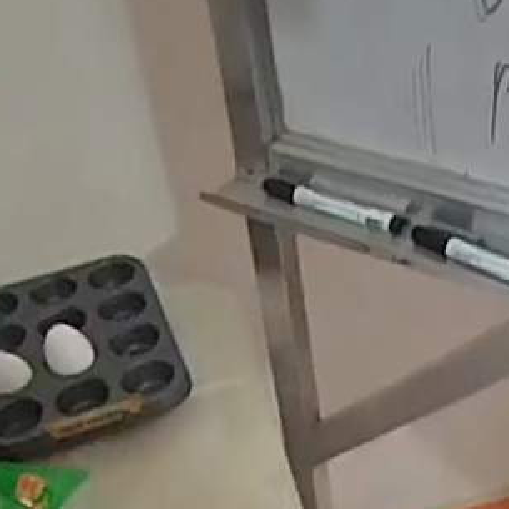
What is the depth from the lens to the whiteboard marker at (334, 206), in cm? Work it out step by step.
Edges: (261, 184), (407, 228)
Actual size parallel to the image plane ≈ 12.7 cm
Size in pixels = √((407 - 261)² + (228 - 184)²) = 152 px
Focal length ≈ 1020 px
Depth = focal length × actual size / size in pixels = 1020 × 12.7 / 152 = 85.2 cm
